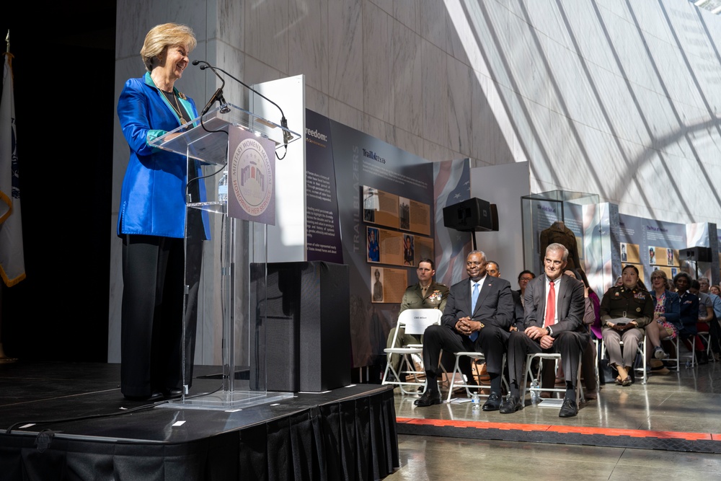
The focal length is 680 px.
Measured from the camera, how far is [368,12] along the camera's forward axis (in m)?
8.23

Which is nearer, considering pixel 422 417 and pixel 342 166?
pixel 422 417

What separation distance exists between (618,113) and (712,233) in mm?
3516

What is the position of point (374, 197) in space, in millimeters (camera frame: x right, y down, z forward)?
(148, -447, 7176)

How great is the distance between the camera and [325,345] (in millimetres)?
3002

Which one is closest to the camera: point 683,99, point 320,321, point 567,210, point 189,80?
point 320,321

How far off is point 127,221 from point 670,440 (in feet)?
10.3

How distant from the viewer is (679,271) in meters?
15.0

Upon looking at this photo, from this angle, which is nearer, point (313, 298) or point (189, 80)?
point (313, 298)

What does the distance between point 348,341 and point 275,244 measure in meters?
2.50

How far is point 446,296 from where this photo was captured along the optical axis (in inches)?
267

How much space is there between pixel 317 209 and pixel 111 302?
1941mm

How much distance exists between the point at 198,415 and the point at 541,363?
3.76 m

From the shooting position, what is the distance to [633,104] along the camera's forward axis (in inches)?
650

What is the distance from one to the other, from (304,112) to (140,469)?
3.96 metres

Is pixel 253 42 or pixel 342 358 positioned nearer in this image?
pixel 342 358

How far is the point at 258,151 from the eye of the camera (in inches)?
103

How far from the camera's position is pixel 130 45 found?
596 centimetres

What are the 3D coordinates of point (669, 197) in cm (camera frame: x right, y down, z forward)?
(785, -108, 1736)

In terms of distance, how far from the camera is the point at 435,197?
849cm

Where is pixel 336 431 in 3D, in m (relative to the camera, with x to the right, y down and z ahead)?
(-0.09, 0.74, 2.63)

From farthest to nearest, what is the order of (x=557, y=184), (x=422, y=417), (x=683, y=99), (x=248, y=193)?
1. (x=683, y=99)
2. (x=557, y=184)
3. (x=422, y=417)
4. (x=248, y=193)

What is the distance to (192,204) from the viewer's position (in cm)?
249
